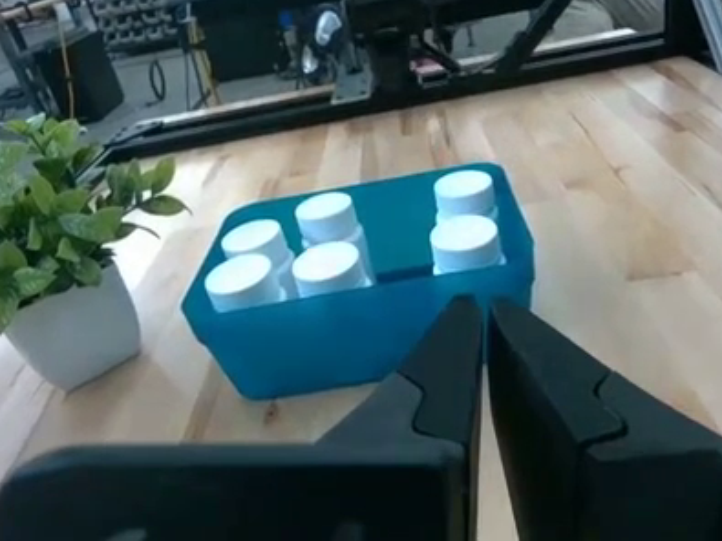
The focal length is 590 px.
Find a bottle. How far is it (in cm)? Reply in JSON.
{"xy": [467, 242], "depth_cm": 30.4}
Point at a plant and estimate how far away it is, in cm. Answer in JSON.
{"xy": [35, 212], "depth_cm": 30.8}
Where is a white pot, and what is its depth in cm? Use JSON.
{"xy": [72, 333], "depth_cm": 35.2}
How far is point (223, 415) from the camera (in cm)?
33.4
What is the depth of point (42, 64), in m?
3.362
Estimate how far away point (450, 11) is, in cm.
115.5
